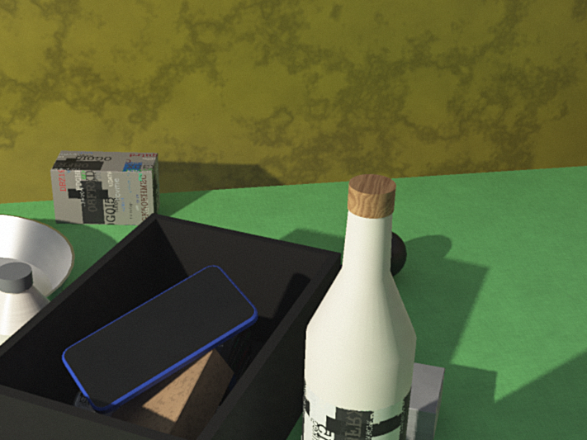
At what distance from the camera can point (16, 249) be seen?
3.578ft

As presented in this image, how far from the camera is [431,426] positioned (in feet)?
2.68

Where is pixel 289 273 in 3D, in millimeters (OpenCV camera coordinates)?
(-4, 52, 911)

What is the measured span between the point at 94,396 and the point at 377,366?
0.24 m

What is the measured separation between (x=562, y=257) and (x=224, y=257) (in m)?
0.44

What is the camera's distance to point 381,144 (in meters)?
1.46

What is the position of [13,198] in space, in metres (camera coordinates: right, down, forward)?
(-0.409, -0.031, 1.381)

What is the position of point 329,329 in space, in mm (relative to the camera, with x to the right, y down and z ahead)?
(24, 73, 631)

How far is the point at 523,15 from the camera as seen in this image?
4.632 ft

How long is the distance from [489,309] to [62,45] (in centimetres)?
67.8

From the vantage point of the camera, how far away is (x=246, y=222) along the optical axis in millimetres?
1195

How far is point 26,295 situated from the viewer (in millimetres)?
798

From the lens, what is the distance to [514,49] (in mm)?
1435

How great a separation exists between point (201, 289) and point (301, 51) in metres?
0.65

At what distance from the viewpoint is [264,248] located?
90.8cm

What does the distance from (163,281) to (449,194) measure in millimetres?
474

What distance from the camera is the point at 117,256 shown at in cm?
88.0
